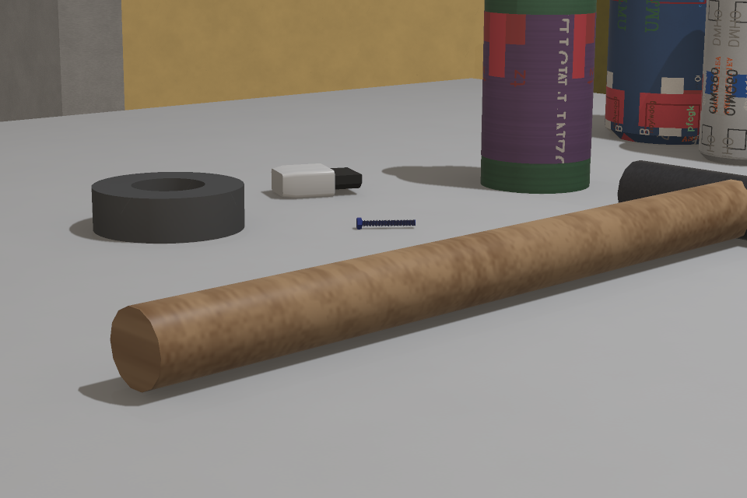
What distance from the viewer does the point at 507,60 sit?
28.05 inches

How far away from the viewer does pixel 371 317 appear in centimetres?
46.0

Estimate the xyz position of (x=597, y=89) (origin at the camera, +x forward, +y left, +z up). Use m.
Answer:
(2.346, -0.361, 0.256)

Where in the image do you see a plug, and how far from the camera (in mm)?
(312, 180), 704 mm

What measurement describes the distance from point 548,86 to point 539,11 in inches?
1.44

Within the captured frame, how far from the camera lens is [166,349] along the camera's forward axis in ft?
1.329

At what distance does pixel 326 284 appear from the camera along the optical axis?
0.449m

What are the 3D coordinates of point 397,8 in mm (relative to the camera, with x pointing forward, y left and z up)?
(3532, -57, 583)

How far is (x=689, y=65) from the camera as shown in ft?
2.836

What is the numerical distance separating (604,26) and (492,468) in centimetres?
202.6

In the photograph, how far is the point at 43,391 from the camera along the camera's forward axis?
417 millimetres

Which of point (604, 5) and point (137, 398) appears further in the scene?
point (604, 5)

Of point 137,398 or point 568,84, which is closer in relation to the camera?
point 137,398

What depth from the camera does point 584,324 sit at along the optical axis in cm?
49.0

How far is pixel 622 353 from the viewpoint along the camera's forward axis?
456 mm

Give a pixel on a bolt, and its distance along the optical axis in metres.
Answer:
(384, 222), 0.637 metres

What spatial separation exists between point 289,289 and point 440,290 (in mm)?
61

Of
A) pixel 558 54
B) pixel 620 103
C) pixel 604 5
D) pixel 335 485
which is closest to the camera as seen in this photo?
pixel 335 485

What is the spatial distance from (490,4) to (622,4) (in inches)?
7.34
